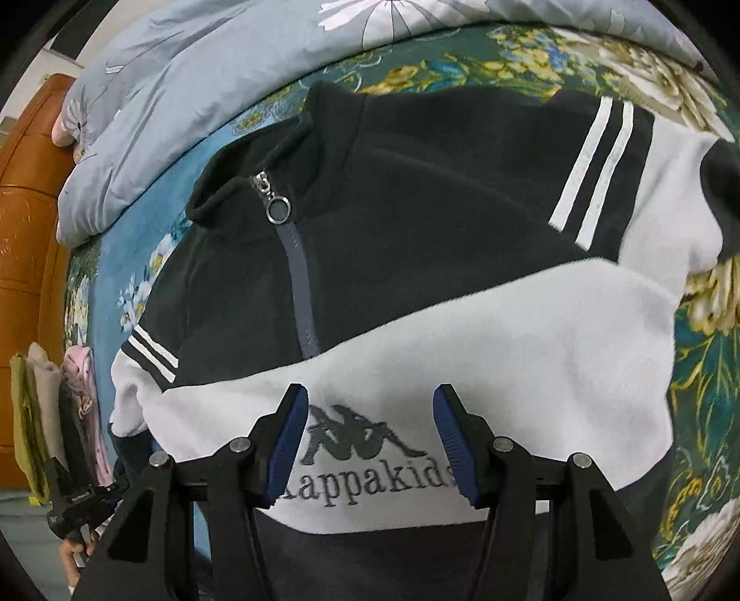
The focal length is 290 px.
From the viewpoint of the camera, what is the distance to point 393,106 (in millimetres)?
148

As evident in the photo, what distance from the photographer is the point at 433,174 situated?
0.477 feet

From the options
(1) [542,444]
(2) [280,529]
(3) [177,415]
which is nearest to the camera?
(1) [542,444]

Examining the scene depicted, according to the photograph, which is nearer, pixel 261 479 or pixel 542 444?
pixel 261 479

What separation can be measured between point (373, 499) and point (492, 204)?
0.182m

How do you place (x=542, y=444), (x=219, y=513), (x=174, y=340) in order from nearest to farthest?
(x=219, y=513), (x=542, y=444), (x=174, y=340)

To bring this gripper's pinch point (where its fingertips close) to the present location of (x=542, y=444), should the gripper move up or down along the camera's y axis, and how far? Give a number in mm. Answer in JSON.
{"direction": "down", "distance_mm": 25}

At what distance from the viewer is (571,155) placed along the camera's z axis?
117 millimetres

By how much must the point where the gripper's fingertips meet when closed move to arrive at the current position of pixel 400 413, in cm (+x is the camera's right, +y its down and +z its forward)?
(1.5, 1.3, 1.2)

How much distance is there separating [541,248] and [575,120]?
99 millimetres

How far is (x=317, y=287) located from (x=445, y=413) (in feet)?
0.346

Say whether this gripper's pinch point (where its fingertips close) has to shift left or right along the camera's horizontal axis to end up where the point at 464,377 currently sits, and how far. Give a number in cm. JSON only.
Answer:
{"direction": "right", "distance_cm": 4.4}

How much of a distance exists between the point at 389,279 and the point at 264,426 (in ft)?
0.323

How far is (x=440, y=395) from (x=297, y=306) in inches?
4.12

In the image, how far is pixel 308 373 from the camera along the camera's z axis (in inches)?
6.27

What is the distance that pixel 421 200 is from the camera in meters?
0.149

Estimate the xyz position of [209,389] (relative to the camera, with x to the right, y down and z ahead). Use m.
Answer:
(-0.126, 0.057, 0.194)

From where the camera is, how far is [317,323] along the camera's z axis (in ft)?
0.536

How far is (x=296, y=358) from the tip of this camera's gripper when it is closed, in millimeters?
60

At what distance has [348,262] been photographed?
0.532 feet

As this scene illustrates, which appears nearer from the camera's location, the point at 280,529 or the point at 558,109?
the point at 558,109

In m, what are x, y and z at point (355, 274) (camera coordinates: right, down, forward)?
(-0.008, -0.024, 0.159)

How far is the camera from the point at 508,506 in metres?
0.051

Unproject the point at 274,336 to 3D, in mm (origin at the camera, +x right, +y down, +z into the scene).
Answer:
(-61, 12, 176)

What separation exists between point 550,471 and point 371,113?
212mm

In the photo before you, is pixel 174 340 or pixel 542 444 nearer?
pixel 542 444

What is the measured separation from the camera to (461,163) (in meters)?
0.141
